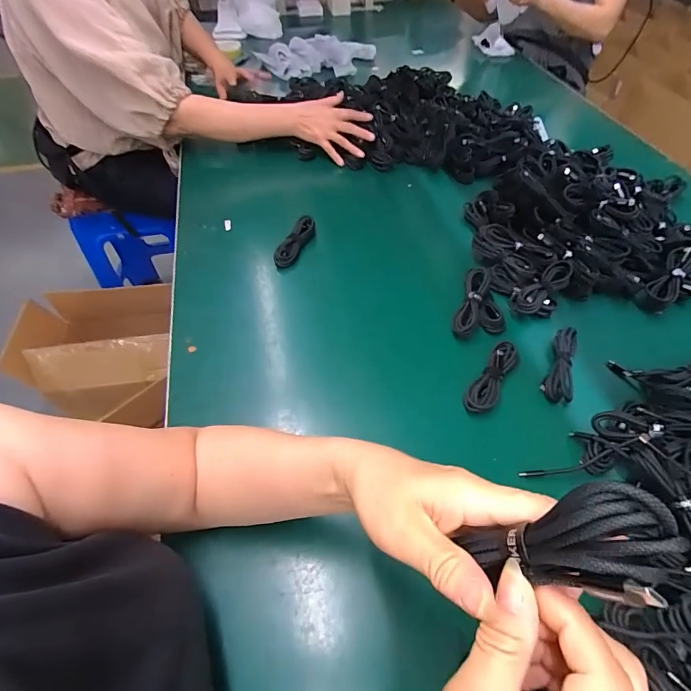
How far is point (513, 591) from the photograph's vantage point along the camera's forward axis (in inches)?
6.34

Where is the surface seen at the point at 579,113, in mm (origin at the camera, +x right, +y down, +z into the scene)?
(706, -700, 1164)

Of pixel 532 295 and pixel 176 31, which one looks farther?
pixel 176 31

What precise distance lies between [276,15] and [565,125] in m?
1.008

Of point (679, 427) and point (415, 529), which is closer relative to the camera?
point (415, 529)

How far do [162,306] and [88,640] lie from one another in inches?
40.75

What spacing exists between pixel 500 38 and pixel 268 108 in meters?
0.918

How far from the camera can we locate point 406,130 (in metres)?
0.872

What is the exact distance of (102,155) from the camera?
0.925 metres

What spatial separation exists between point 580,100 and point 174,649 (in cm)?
151.2

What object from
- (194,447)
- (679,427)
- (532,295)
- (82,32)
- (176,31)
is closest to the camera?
(194,447)

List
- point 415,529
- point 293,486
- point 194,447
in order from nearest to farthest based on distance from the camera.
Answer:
point 415,529 → point 293,486 → point 194,447

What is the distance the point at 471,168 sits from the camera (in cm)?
77.0

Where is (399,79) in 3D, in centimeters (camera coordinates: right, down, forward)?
(14.3, -70.1, 103.4)

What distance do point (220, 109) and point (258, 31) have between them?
2.687 ft

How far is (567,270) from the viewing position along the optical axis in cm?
56.4

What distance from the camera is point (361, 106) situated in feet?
2.817

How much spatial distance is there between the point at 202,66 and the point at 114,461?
1.215m

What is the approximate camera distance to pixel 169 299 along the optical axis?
1124 millimetres

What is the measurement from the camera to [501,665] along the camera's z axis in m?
0.149

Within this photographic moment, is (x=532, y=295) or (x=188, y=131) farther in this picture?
(x=188, y=131)

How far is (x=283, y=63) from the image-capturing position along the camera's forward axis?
111.4 cm

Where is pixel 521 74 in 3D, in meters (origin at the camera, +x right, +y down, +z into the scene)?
(0.553, -0.848, 1.214)
